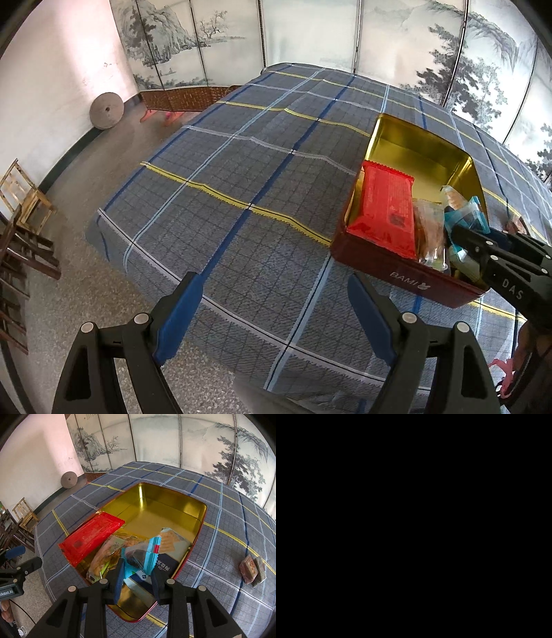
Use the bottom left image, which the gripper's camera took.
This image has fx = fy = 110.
Of the spot at pixel (89, 495) and the red flat packet located at (91, 538), the shallower in depth is the red flat packet located at (91, 538).
Measured from the camera, the dark-blue packet located at (165, 565) is 13 cm away.
A string stretched from the light-blue wrapped snack located at (143, 557) to the dark-blue packet located at (165, 565) would measure 5 cm.
The depth at the spot at pixel (74, 464) is 205 cm.
Between the spot at pixel (205, 483) and the light-blue wrapped snack located at (143, 557), the lens is nearest to the light-blue wrapped snack located at (143, 557).
Judging by eye, the spot at pixel (139, 574) is 12 cm from the camera.
